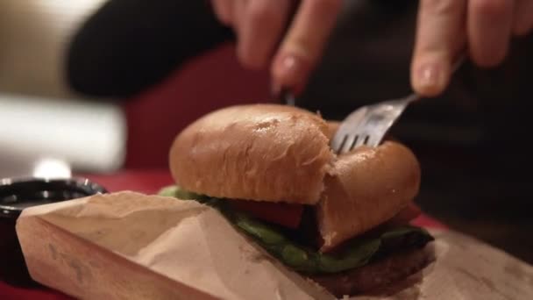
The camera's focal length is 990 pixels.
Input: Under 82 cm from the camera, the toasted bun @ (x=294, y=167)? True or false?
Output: true
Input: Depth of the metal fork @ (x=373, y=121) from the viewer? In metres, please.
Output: Close to 0.467 m.
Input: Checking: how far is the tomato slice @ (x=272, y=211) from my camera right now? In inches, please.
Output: About 16.5 in.
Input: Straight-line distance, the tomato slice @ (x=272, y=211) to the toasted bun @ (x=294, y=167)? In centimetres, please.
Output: Close to 2.4 cm.
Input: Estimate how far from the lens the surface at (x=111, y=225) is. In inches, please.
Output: That's 15.9 in.
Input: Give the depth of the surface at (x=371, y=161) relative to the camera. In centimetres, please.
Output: 43.2 cm.
